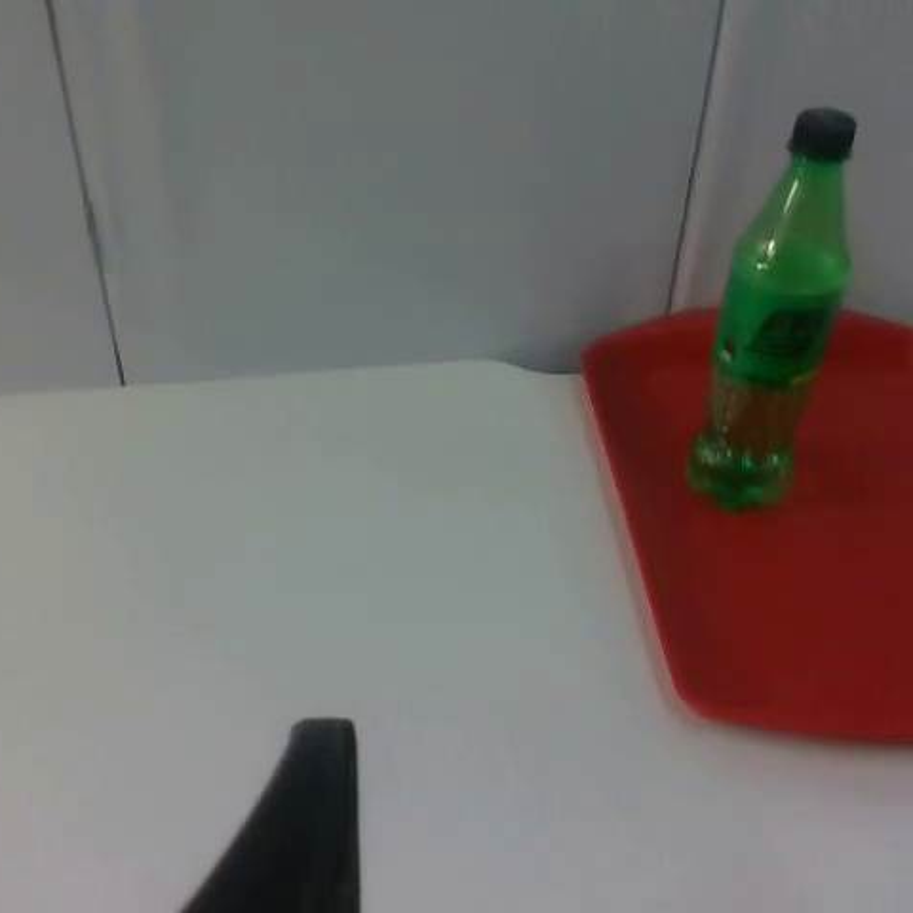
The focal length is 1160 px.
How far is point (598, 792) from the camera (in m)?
0.558
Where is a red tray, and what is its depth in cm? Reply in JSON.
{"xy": [799, 609], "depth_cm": 64.5}
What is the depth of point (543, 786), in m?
0.561
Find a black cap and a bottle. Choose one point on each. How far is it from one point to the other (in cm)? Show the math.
Black cap: pixel (824, 132), depth: about 57.4 cm
Bottle: pixel (790, 267), depth: about 60.6 cm
Gap across the image: about 6.0 cm
Depth gap = 60.6 - 57.4 = 3.2 cm
Total distance = sqrt(gap across the image^2 + depth gap^2) = sqrt(6.0^2 + 3.2^2) = 6.8 cm
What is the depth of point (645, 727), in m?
0.586
